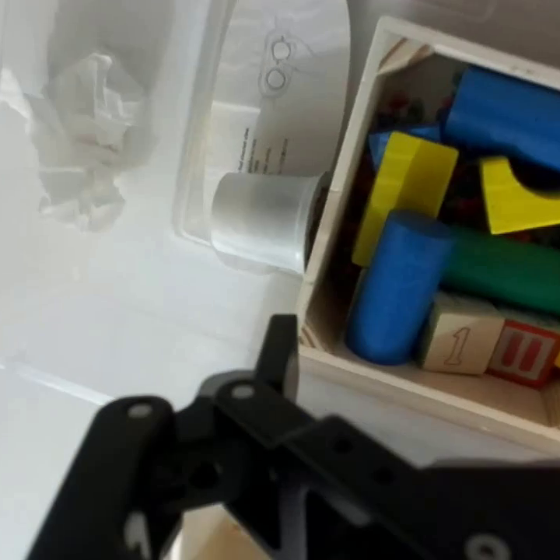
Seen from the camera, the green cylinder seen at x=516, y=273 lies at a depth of 242 millimeters.
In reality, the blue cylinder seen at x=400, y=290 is 29 millimeters wide.
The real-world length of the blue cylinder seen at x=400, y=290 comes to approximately 63 millimeters.
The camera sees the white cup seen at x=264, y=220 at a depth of 243 millimeters.
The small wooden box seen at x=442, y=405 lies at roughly 236 millimeters from the camera.
